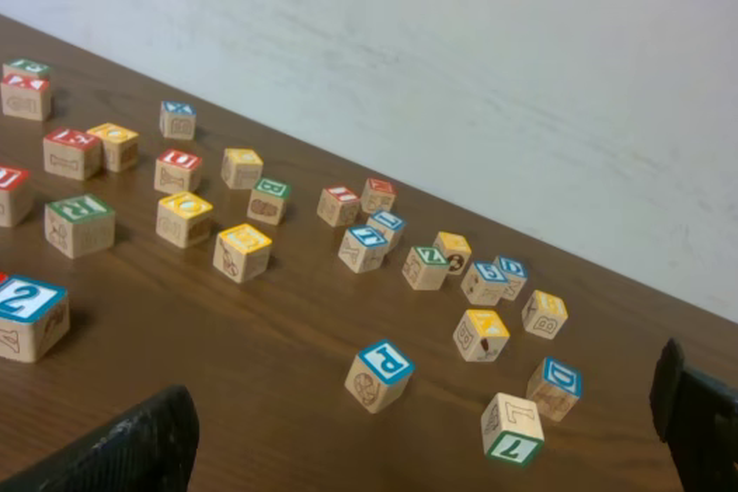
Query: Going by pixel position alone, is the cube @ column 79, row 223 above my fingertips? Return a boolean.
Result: True
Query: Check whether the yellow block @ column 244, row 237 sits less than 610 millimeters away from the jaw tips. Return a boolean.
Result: True
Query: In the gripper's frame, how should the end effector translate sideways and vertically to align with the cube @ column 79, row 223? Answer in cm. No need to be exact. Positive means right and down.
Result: -23, 4
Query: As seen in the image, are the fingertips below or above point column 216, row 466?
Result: Above
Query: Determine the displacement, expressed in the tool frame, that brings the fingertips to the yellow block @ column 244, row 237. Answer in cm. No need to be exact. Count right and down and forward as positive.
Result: -13, 6, 25
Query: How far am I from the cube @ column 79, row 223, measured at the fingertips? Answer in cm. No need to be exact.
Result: 31
